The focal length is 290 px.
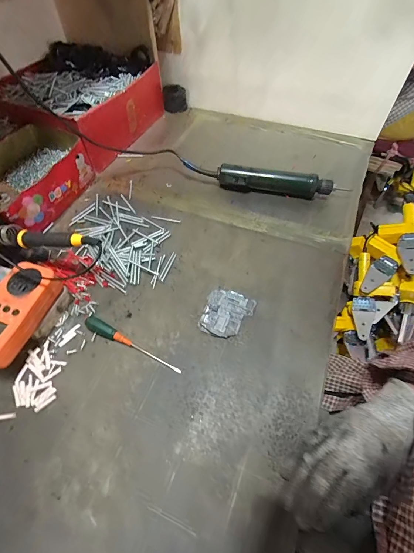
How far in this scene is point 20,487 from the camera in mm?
300

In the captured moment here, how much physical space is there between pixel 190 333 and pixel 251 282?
0.124 metres

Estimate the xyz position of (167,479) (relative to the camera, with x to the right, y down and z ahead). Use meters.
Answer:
(-0.042, 0.214, 0.301)

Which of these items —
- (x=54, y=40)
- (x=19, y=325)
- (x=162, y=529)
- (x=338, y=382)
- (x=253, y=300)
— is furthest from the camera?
(x=54, y=40)

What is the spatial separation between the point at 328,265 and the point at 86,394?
0.392m

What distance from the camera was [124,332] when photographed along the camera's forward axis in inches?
15.70

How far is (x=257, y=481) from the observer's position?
29.8cm

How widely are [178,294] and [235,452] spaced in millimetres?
217

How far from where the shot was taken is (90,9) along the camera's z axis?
656 millimetres

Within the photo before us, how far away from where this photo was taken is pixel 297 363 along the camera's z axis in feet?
1.201

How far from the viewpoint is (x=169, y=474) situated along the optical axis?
0.997 feet

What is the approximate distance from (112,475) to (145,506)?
47 millimetres

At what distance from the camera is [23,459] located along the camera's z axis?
0.314m

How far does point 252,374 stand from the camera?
36.3cm

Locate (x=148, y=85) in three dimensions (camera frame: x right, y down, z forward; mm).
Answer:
(-130, -424, 635)

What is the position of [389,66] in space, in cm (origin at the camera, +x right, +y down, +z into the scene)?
(43.5, -50.1, 68.3)

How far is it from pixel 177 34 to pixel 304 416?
0.812 metres

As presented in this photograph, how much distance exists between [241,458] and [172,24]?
84.9cm

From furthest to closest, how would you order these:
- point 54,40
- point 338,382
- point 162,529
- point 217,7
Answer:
point 54,40
point 217,7
point 338,382
point 162,529

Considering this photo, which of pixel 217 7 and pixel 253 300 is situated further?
pixel 217 7

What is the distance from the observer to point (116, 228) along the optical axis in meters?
0.503

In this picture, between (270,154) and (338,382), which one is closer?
(338,382)

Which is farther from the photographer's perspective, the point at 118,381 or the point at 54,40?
the point at 54,40
